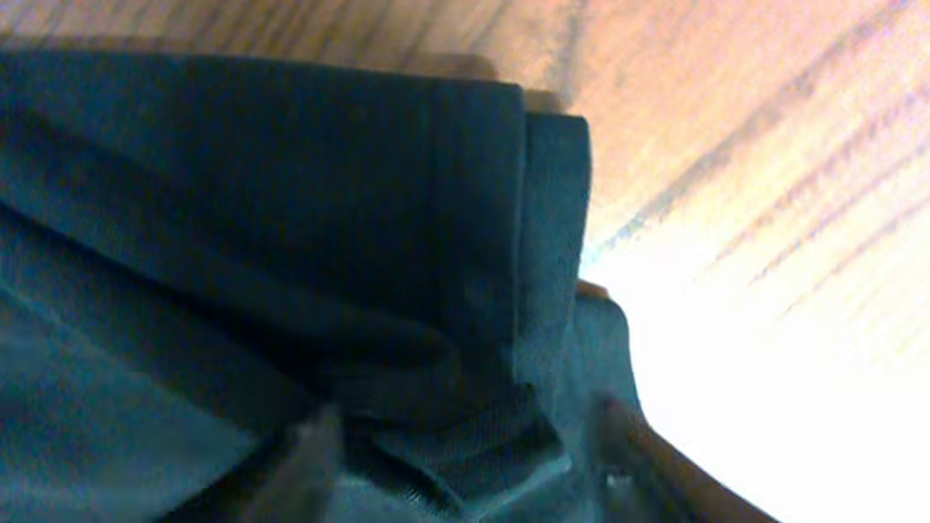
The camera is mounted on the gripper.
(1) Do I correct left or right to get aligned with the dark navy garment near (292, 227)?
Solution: Left, that's it.
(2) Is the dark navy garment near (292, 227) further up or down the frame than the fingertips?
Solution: In the frame, the dark navy garment near (292, 227) appears further up.
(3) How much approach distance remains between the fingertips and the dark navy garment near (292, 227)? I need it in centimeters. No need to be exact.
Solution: 3 centimeters forward.
